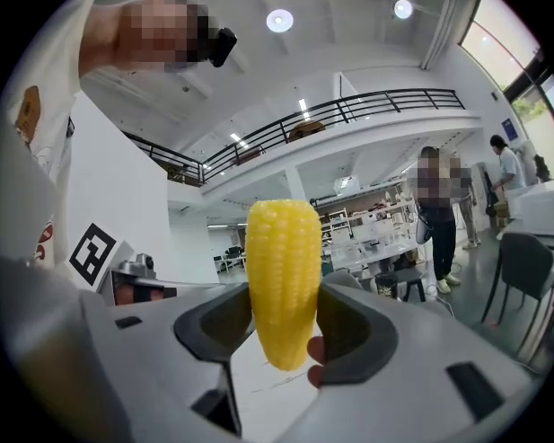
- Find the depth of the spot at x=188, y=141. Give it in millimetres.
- The camera is 3963 millimetres from the spot at x=188, y=141.
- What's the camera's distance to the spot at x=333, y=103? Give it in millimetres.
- Roughly 2214 millimetres.
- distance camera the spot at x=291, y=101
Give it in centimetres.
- Somewhere near 383.6 centimetres.
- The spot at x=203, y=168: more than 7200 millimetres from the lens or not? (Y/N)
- N
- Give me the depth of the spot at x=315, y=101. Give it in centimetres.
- Roughly 385.4 centimetres from the viewpoint.
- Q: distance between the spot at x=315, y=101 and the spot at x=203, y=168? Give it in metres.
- The distance is about 4.531 metres.
